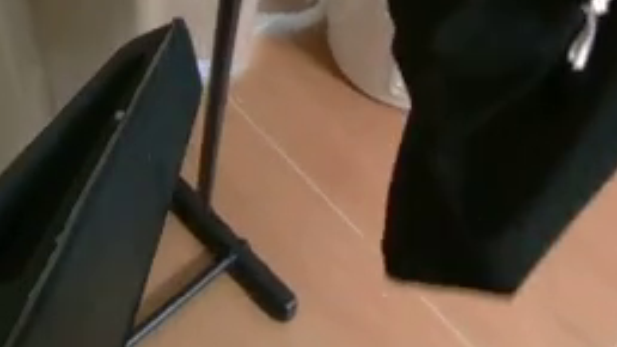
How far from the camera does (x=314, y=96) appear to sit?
1402 millimetres

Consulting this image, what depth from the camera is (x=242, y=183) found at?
4.235ft

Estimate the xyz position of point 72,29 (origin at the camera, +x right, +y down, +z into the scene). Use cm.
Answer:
(-30.4, -19.1, 106.7)

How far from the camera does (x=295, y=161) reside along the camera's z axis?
52.28 inches

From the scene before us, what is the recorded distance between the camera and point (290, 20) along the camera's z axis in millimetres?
1442

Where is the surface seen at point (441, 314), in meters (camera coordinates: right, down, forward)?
(0.210, 0.219, 1.234)

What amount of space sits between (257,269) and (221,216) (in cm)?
11.5

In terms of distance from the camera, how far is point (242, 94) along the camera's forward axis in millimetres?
1380

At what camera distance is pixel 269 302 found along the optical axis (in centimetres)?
117.7

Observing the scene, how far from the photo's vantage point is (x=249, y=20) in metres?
1.32

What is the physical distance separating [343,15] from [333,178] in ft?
0.91

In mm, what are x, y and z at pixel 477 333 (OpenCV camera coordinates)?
(265, 249, 1228)

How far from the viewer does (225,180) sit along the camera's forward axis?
1288 mm

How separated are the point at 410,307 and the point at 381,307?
0.05m

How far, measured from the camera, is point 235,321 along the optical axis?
3.858 ft

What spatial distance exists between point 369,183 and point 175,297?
0.36 m

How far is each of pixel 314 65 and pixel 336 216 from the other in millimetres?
308
